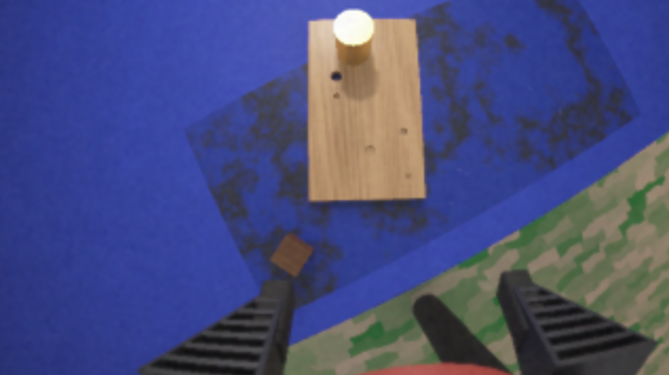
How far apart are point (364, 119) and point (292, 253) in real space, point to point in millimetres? 159 mm
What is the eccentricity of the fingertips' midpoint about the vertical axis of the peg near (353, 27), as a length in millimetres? 200 mm
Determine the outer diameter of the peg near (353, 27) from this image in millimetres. 38 mm
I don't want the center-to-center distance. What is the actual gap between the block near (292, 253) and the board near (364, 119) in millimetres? 40 mm
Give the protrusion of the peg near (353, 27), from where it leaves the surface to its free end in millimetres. 59 mm
